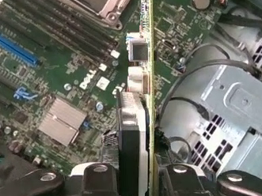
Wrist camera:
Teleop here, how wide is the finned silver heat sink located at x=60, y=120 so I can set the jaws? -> 4.2 centimeters
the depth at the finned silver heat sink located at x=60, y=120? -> 36.2 centimeters
